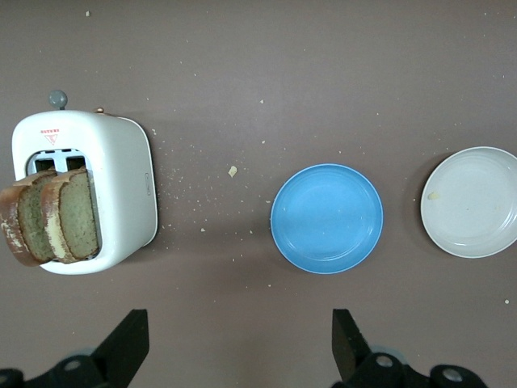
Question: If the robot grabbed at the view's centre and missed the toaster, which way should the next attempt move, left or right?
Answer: left

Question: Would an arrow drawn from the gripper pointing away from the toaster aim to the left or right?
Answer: right

